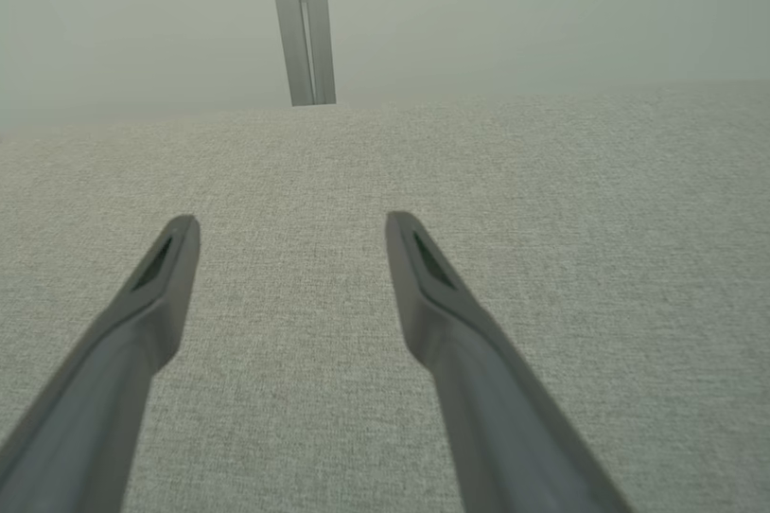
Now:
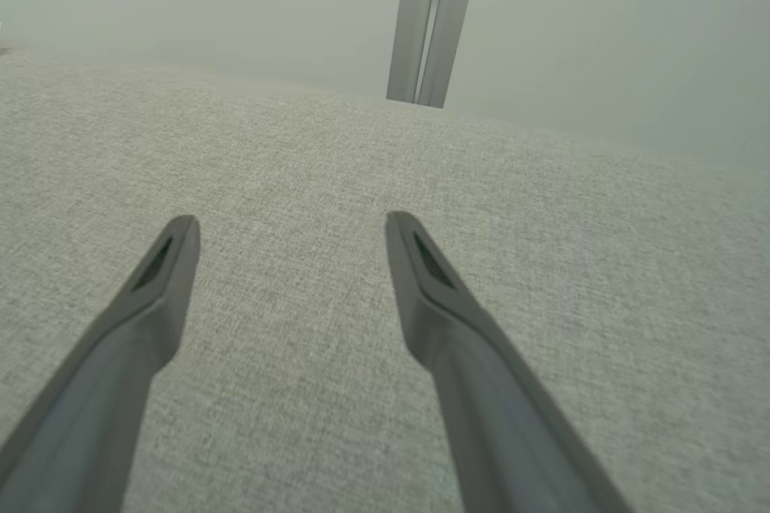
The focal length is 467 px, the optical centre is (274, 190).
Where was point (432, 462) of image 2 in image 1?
[302, 259]
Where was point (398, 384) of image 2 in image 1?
[287, 239]
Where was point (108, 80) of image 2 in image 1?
[86, 142]
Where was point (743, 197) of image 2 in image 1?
[477, 113]
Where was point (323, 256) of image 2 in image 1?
[246, 201]
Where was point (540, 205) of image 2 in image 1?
[360, 147]
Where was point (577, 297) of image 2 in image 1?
[371, 185]
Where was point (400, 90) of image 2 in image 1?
[300, 94]
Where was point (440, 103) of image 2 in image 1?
[332, 97]
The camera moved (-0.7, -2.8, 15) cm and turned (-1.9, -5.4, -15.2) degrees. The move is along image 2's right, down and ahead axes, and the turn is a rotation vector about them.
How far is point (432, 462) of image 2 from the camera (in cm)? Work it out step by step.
Same point in image 1: (302, 259)
Lens distortion: small
With the camera's turn undone = (302, 259) rotated by (1.9, 5.4, 15.2) degrees = (329, 255)
Disparity in y = 255 - 462 = -207 px
Pixels from centre = 255 - 190 = 65 px
Depth = (focal length * move down - pixels from centre * move ahead) / disparity = (467 * (-2.8) - 65 * 15) / (-207) = (-1307.6 - 975) / (-207) = -2282.6 / (-207) = 11.0 cm
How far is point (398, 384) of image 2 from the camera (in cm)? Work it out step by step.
Same point in image 1: (287, 239)
Lens distortion: small
With the camera's turn undone = (287, 239) rotated by (1.9, 5.4, 15.2) degrees = (319, 231)
Disparity in y = 231 - 384 = -153 px
Pixels from centre = 231 - 190 = 41 px
Depth = (focal length * move down - pixels from centre * move ahead) / disparity = (467 * (-2.8) - 41 * 15) / (-153) = (-1307.6 - 615) / (-153) = -1922.6 / (-153) = 12.6 cm
